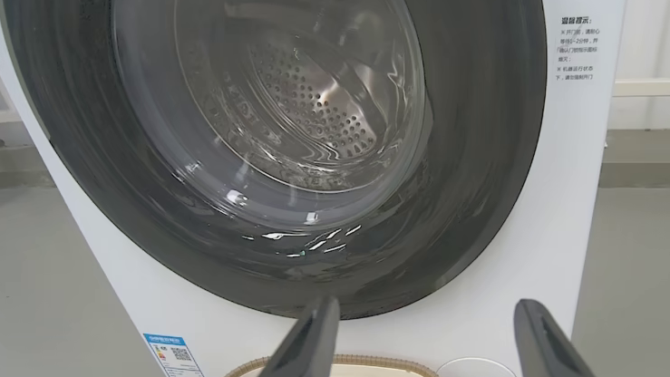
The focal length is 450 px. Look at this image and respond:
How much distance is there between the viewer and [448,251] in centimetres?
39.0

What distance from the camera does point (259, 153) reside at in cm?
50.8

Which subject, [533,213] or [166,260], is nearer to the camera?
[533,213]

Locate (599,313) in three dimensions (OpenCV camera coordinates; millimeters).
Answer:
(442, 208, 678)

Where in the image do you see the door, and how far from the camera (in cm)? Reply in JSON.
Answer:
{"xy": [486, 93], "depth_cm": 32.8}

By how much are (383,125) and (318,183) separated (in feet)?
0.332

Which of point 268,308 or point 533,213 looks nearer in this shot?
point 533,213

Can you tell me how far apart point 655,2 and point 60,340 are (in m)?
1.413

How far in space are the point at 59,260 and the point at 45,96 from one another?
2.706ft

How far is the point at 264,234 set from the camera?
48.3cm

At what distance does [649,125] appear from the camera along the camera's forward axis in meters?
1.118

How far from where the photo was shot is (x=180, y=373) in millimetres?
676

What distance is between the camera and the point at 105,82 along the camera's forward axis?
0.463 meters

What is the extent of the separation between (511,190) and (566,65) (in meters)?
0.103

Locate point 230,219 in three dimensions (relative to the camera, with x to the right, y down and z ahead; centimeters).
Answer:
(-10.7, 3.4, 49.1)

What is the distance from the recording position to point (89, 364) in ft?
2.607

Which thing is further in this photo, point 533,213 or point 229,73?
point 229,73

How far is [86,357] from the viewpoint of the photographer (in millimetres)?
813
